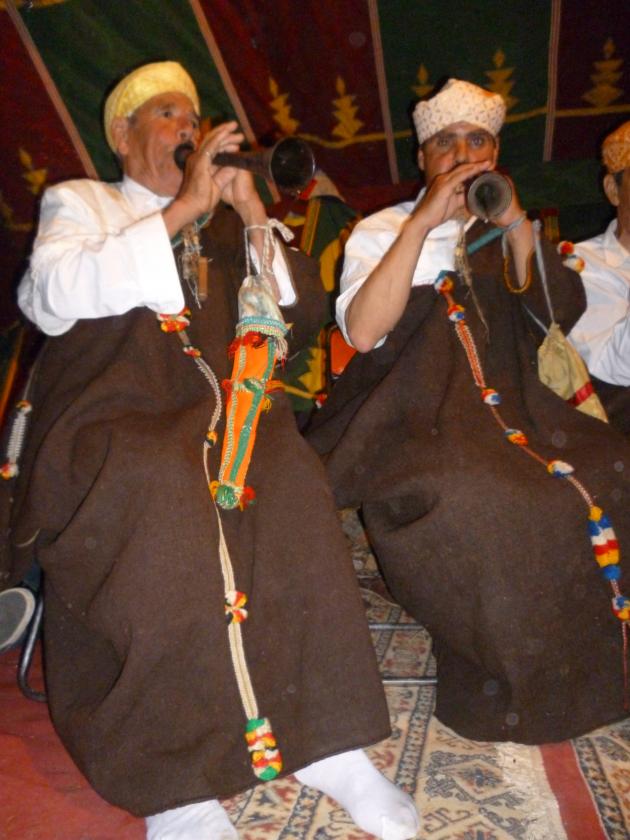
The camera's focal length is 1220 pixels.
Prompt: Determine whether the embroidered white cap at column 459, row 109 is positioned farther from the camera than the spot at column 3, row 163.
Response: No.

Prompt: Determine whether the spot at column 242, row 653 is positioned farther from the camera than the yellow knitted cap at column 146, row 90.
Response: No.

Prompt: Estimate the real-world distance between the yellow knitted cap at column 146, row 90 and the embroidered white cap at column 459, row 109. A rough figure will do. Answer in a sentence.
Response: The distance from the yellow knitted cap at column 146, row 90 to the embroidered white cap at column 459, row 109 is 65 centimetres.

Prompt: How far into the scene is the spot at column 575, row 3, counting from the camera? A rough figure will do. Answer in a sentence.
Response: Looking through the camera, the spot at column 575, row 3 is about 306 centimetres away.

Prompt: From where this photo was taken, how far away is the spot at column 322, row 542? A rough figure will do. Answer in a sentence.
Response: The camera is separated from the spot at column 322, row 542 by 209 centimetres.

